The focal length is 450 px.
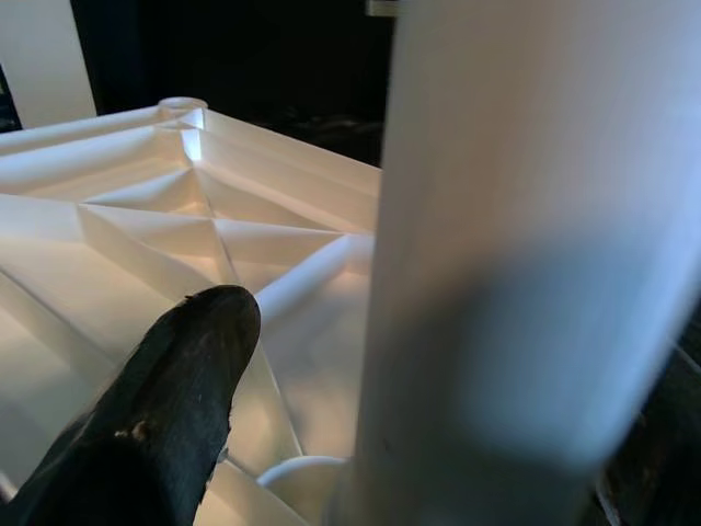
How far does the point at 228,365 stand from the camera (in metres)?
0.080

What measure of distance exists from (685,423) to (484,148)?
0.046 m

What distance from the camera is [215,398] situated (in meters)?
0.073

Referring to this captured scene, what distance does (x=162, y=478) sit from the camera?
0.061 m

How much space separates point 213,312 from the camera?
3.21 inches

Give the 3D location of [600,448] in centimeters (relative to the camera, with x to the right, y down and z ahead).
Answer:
(3.6, 2.7, 6.2)

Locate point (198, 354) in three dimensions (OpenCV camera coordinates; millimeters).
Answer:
(-25, 16, 72)

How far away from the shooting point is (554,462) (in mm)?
62

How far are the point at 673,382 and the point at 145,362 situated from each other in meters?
0.078

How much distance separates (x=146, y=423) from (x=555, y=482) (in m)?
0.059

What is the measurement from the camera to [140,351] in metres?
0.071

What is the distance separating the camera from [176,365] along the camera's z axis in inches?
2.69

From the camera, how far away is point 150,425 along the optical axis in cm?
6.0

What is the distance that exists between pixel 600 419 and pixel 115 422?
6.6 centimetres

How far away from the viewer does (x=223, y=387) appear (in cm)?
7.7

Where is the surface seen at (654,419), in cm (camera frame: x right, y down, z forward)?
(4.3, 2.3, 6.2)
